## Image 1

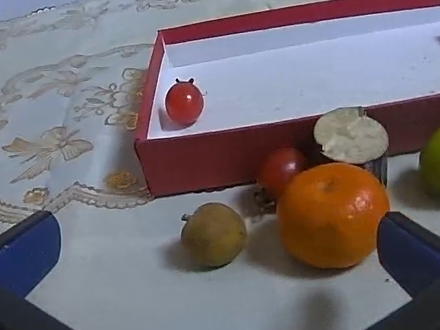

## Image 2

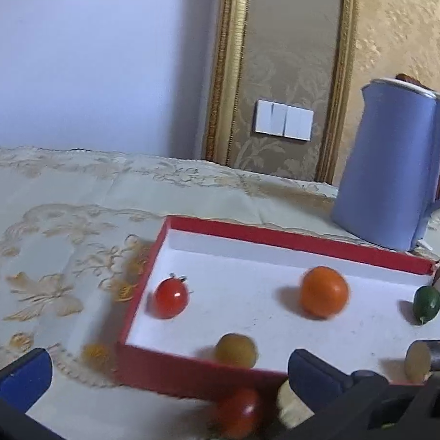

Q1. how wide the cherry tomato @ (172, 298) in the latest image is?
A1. Around 2.6 centimeters, I'd say.

